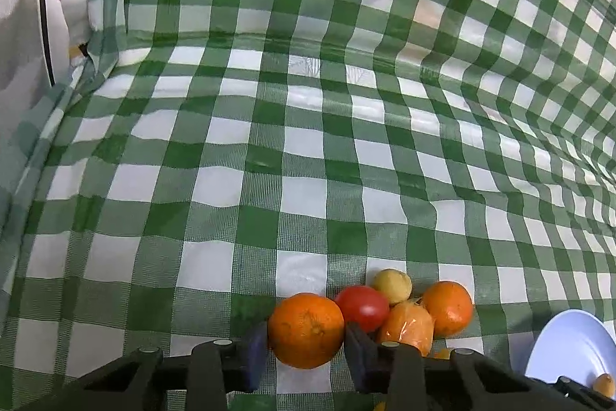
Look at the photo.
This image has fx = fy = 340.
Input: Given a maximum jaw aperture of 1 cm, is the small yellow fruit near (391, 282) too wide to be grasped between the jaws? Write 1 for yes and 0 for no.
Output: 1
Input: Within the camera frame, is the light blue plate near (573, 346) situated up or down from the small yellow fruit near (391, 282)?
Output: down
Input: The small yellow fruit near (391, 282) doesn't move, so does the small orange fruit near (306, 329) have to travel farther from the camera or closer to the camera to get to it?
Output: farther
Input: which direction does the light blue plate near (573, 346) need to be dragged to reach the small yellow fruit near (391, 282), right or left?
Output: left
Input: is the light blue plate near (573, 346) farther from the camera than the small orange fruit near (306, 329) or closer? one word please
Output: farther
